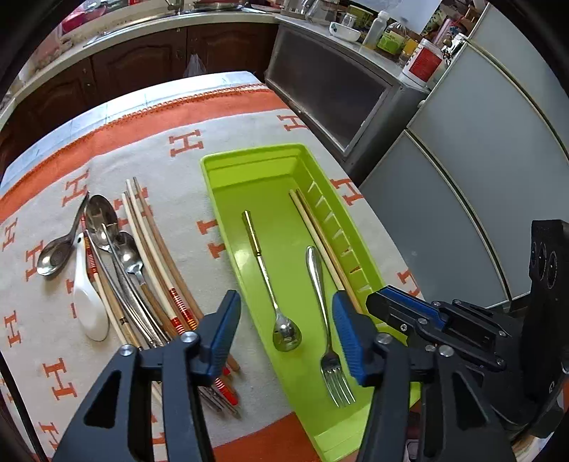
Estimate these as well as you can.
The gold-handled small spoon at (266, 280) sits 19.9 centimeters from the camera.
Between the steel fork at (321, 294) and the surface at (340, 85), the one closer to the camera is the steel fork at (321, 294).
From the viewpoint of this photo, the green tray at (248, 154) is 21.1 centimeters away.
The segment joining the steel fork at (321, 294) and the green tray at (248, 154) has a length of 15.9 centimeters.
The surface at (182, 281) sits 17.9 centimeters from the camera.
